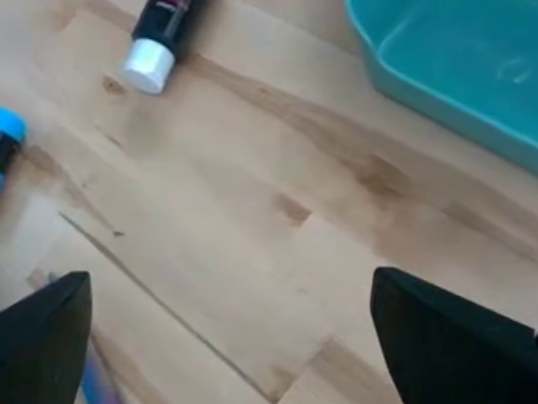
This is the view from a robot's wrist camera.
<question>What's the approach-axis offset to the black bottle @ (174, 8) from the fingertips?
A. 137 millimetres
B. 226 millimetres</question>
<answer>B</answer>
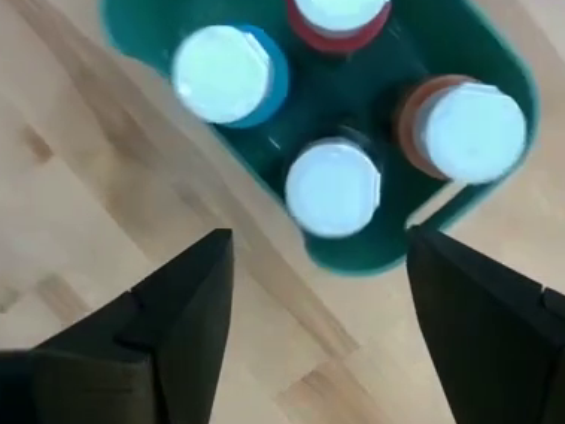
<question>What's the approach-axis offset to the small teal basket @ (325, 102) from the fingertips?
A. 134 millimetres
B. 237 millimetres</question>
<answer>A</answer>
